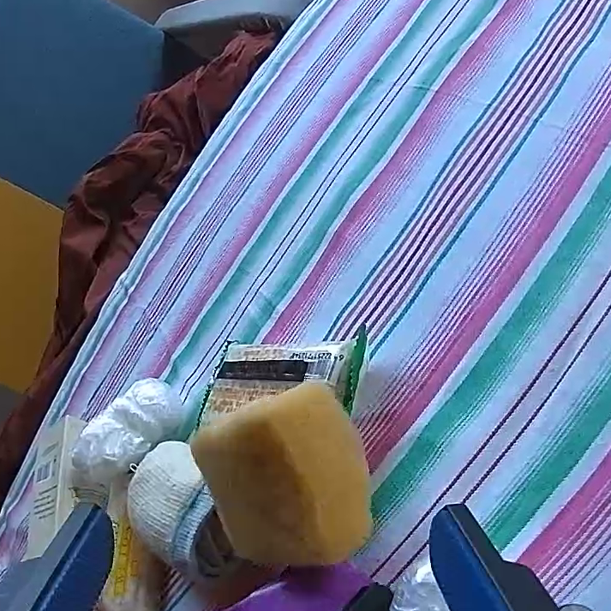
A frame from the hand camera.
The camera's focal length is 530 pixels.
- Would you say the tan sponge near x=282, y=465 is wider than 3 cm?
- yes
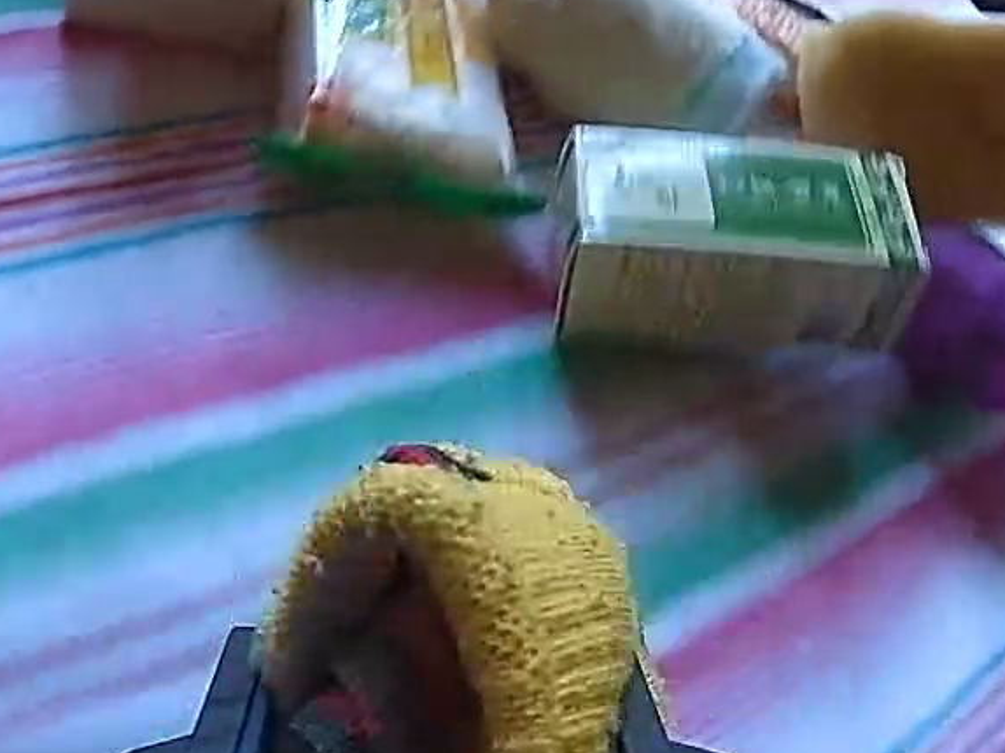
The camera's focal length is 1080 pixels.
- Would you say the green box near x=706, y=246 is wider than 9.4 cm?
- no
